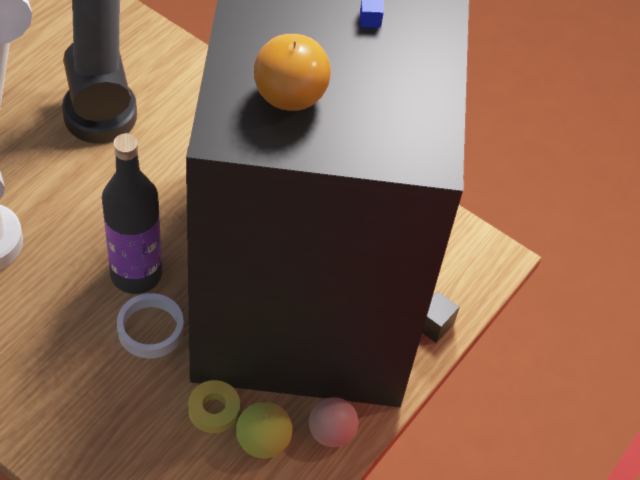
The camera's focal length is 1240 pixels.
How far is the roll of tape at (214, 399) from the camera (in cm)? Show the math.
True size ~ 7.4 cm
Opposite edges: (214, 380), (214, 432)
Size in the image = 432 - 380 = 52 px
Depth = focal length * true size / size in the image = 1240 * 7.4 / 52 = 176.5 cm
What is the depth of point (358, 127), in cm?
135.4
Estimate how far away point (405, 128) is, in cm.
135.8
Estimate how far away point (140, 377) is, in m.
1.723
